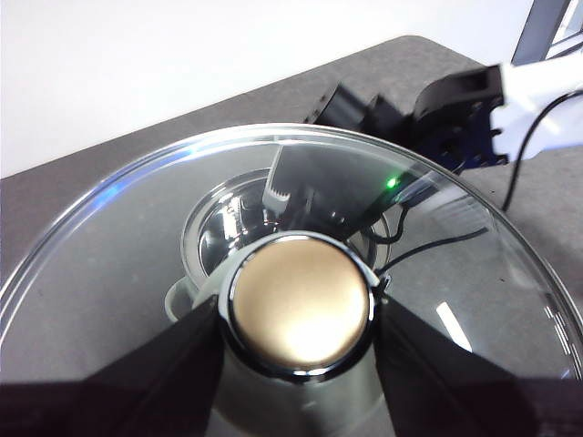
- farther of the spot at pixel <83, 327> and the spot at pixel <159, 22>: The spot at pixel <159, 22>.
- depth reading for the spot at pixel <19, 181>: 730 millimetres.
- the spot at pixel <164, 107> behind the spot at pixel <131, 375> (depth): 732 millimetres.
